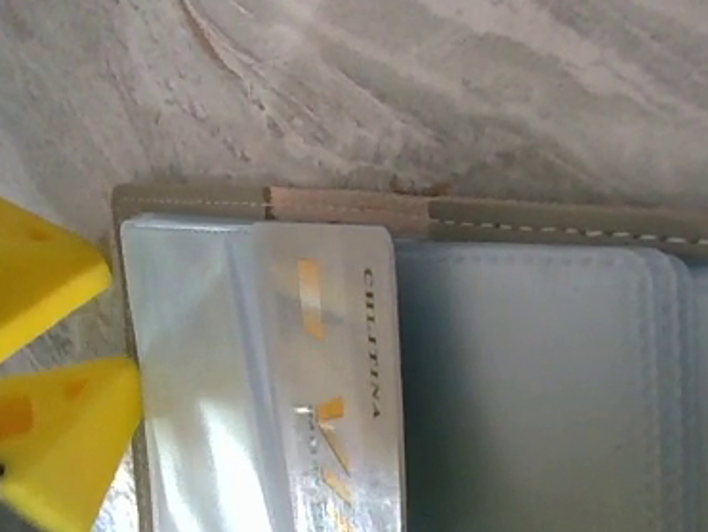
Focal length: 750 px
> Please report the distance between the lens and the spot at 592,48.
Approximately 85 mm
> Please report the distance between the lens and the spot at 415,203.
Approximately 109 mm
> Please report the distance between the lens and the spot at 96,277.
Approximately 191 mm
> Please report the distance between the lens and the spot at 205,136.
Approximately 149 mm
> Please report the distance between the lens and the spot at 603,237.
Approximately 87 mm
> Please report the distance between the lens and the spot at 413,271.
Approximately 103 mm
